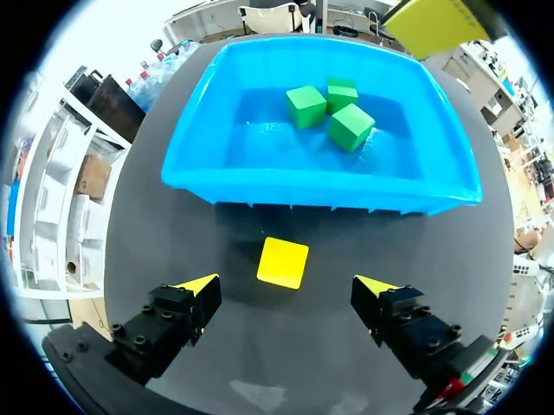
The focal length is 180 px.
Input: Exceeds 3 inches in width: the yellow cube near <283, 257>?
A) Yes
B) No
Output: B) No
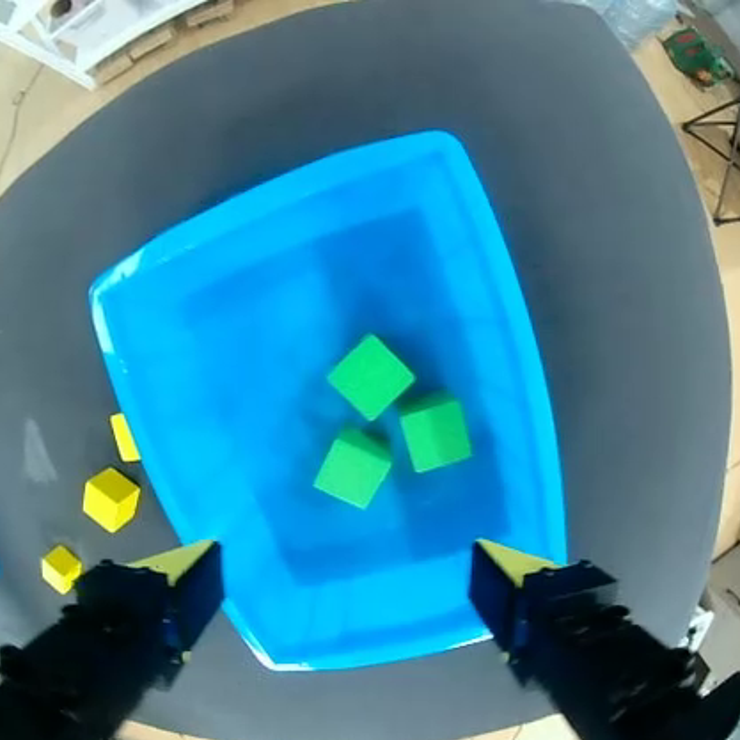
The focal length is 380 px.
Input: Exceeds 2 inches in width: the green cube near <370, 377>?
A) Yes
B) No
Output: B) No
